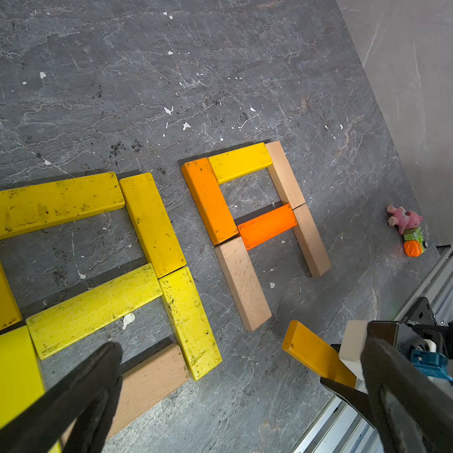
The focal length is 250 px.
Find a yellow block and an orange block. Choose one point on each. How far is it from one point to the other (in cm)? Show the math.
Yellow block: at (16, 211), depth ≈ 18.3 cm
Orange block: at (258, 230), depth ≈ 29.6 cm
Gap across the image ≈ 18.2 cm
Depth gap = 29.6 - 18.3 = 11.3 cm
Straight-line distance = sqrt(gap across the image^2 + depth gap^2) = sqrt(18.2^2 + 11.3^2) = 21.4 cm
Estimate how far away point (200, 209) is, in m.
0.271
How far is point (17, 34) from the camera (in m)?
0.223
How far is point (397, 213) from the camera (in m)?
0.477
